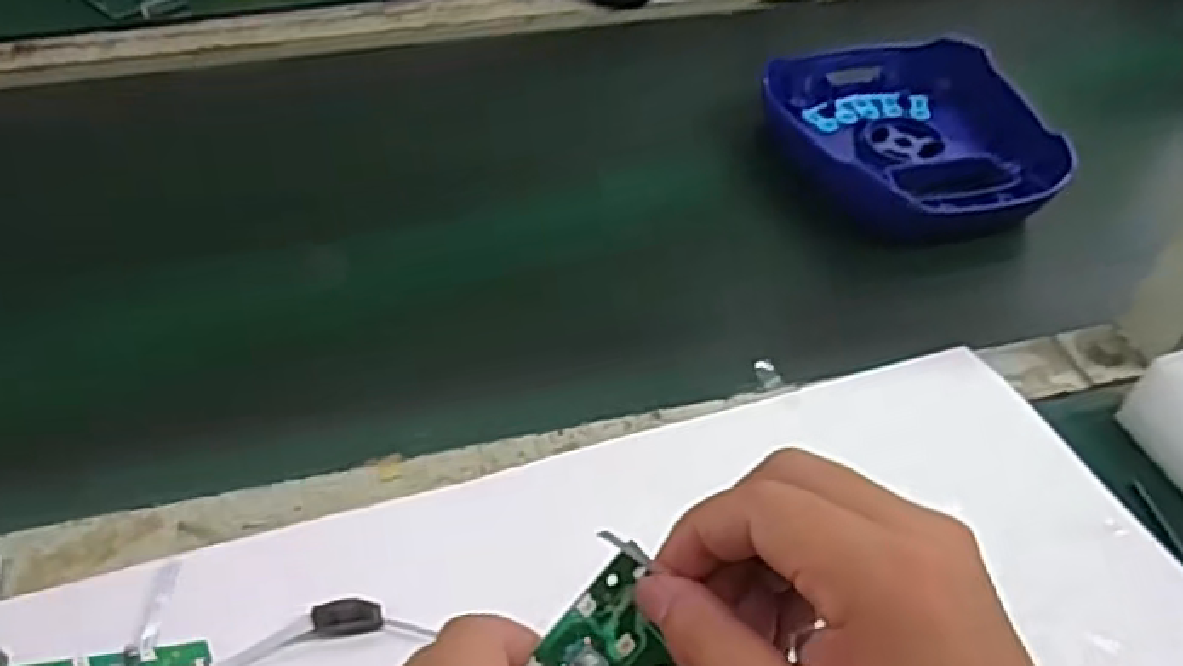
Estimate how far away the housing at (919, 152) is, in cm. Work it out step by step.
Opposite edges: (787, 166), (1067, 139)
Physical size ≈ 18.2 cm
Size in pixels = √((1067 − 787)² + (166 − 139)²) = 281 px
Focal length ≈ 1020 px
Depth = focal length × physical size ÷ size in pixels = 1020 × 18.2 ÷ 281 = 66.1 cm
